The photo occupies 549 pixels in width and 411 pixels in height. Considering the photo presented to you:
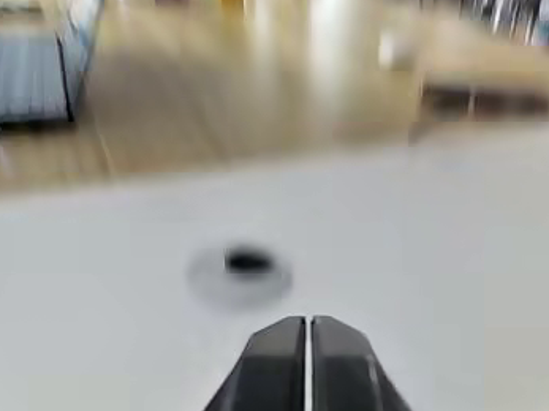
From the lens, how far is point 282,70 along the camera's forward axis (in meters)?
0.617

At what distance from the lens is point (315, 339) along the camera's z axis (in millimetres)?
77

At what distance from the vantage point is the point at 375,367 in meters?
0.070

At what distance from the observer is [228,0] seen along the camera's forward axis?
909mm
